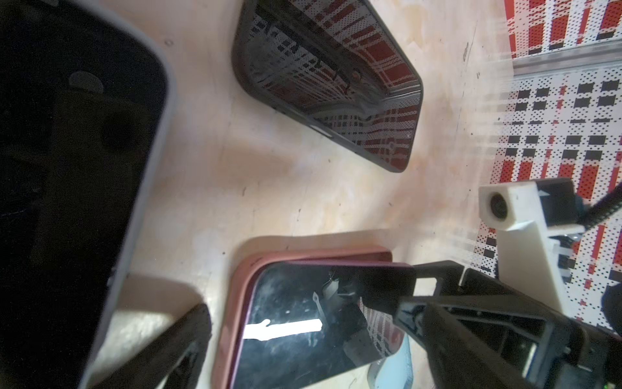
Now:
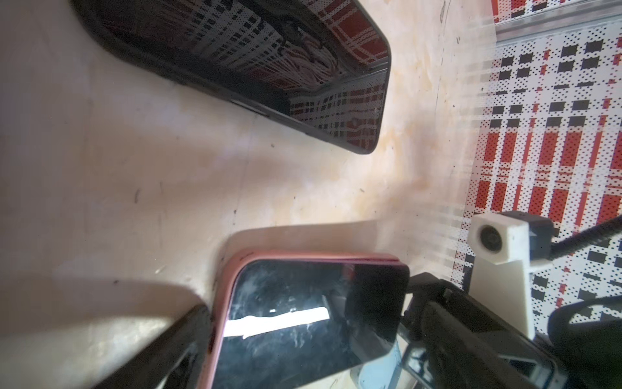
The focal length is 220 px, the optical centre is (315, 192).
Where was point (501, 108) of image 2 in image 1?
[517, 137]
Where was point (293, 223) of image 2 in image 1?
[337, 226]
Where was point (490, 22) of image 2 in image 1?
[508, 57]
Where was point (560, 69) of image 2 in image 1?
[576, 104]
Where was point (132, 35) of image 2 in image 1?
[264, 81]
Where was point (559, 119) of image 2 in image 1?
[575, 152]
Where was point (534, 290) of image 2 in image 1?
hidden
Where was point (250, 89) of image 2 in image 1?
[324, 117]
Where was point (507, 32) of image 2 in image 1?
[524, 67]
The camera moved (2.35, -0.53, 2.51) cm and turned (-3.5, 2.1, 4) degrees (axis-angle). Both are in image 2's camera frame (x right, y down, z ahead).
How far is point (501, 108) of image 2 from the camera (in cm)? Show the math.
Same point in image 1: (517, 137)
Lens distortion: small
With the camera's turn undone = (517, 137) rotated by (3.5, -2.1, -4) degrees = (502, 111)
Parallax in y = 111 - 108 = 3 px, too small to triangulate
Estimated depth: about 54.4 cm
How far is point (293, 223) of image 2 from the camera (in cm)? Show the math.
Same point in image 1: (337, 226)
Lens distortion: small
With the camera's turn undone = (337, 226) rotated by (3.5, -2.1, -4) degrees = (331, 211)
Parallax in x = 331 - 293 = 38 px
Pixels from centre = 331 - 315 = 16 px
Depth = (focal length * move right - pixels from centre * move ahead) / parallax = (220 * 2.35 - 16 * 2.51) / 38 = (517 - 40.16) / 38 = 476.84 / 38 = 12.5 cm
